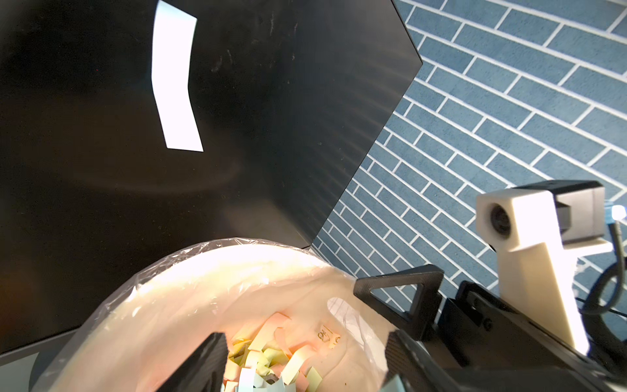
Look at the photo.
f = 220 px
distance from camera to the surface at x=453, y=96: 20 inches.
Euclidean the surface at x=114, y=45–the surface at x=100, y=280: 7 inches.
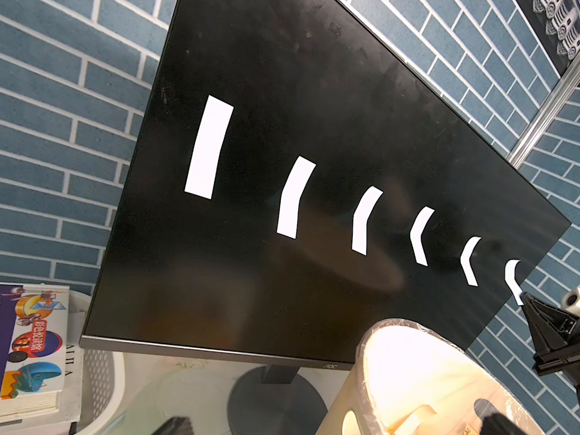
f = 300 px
distance from camera to the surface at x=345, y=180: 12 inches.
Euclidean the surface at x=345, y=180–the surface at x=86, y=104: 16 inches.
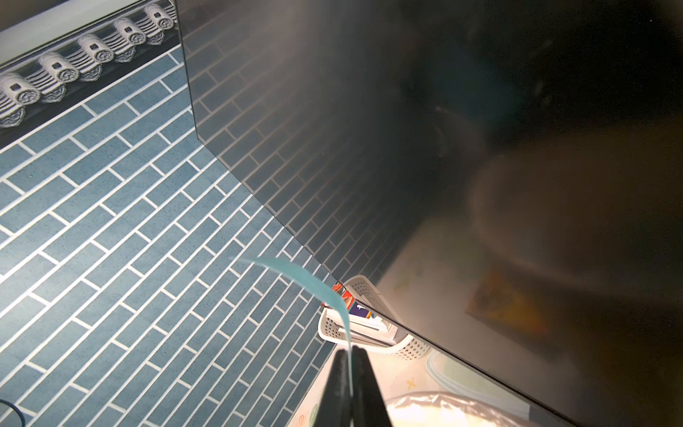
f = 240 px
distance from camera to the surface at x=322, y=45: 3 inches.
Euclidean the surface at x=435, y=110–the surface at x=465, y=173: 1 inch.
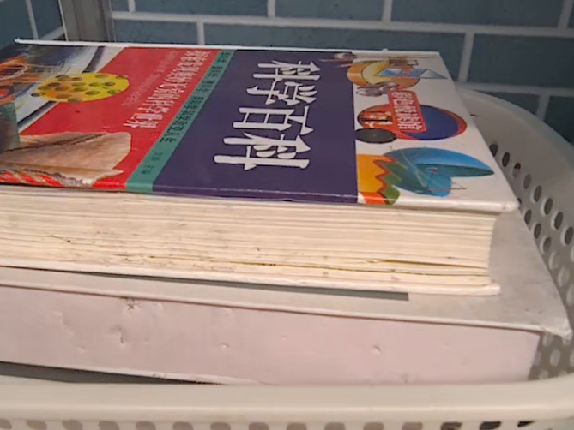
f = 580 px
distance from camera to the surface at x=314, y=271: 8 inches.
Euclidean the surface at x=403, y=257–the surface at x=107, y=224: 4 inches.
